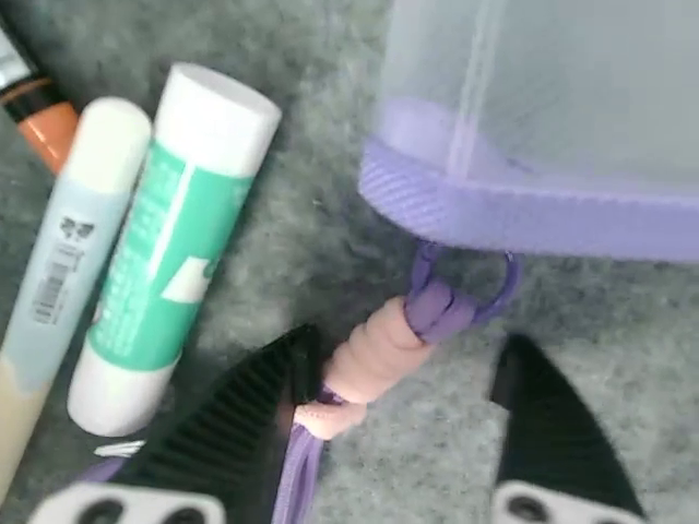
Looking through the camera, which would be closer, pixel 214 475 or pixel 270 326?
pixel 214 475

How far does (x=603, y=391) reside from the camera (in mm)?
126

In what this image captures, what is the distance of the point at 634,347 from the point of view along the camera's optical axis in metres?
0.121

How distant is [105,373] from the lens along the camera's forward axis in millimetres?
104

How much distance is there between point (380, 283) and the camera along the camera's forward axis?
11.5 centimetres

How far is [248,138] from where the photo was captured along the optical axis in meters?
0.088

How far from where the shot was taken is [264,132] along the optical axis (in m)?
0.090

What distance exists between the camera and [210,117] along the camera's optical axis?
0.276 feet

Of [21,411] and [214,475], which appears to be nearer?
[214,475]

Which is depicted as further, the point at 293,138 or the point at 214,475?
the point at 293,138

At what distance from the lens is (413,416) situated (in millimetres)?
129

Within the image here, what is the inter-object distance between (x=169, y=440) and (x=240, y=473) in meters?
0.014

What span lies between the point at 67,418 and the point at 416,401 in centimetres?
9.2

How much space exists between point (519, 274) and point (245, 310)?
0.065 m

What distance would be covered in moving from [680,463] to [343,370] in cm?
9.8

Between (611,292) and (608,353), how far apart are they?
0.055 feet

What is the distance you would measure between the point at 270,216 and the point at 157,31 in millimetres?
42

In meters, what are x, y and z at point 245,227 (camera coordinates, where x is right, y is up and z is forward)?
(-0.026, 0.008, 0.110)

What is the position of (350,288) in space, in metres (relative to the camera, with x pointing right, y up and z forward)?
(-0.002, -0.006, 0.115)

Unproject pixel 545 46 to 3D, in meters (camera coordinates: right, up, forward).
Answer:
(0.036, 0.042, 0.096)

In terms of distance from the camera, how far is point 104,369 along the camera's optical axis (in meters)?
0.104
